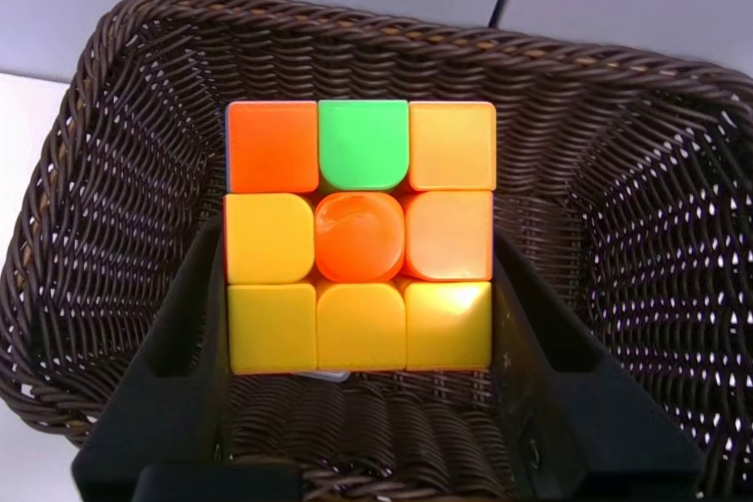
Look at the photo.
What distance separates the multicoloured plastic puzzle cube located at column 360, row 238 from the camera in mm?
110 mm

Width across the multicoloured plastic puzzle cube located at column 360, row 238, please. In mm, please.
61 mm

